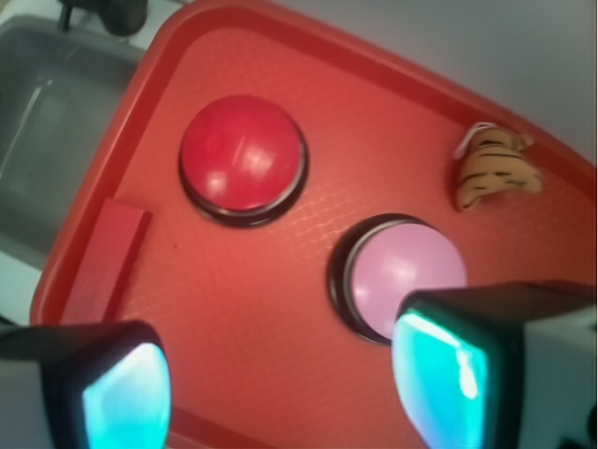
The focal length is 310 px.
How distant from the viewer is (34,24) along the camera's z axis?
21.4cm

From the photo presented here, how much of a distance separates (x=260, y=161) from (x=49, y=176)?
0.203 m

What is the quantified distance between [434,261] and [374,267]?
0.037 meters

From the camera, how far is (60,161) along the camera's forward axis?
25.4 centimetres

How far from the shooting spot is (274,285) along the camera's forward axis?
0.206 meters

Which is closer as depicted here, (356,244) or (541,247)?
(356,244)

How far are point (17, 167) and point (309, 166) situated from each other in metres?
0.254

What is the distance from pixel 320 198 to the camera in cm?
21.2

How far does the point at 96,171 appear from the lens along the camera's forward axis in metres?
0.189

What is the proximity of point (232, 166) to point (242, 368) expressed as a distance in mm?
130

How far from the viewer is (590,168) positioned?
0.212 metres

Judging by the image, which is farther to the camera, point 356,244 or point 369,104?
point 369,104

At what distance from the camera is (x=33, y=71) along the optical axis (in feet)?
0.791

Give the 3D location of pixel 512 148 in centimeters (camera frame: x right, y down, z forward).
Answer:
(15.0, -5.3, 19.2)

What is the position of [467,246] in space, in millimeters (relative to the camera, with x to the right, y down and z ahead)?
(131, 12, 215)

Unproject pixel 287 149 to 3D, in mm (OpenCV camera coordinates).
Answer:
(2, -47, 180)

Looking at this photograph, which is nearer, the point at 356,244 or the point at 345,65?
the point at 356,244

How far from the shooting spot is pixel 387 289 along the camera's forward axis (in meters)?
0.177

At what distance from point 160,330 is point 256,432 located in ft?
0.306

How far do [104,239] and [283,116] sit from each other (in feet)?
0.442

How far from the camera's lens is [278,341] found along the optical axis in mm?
204
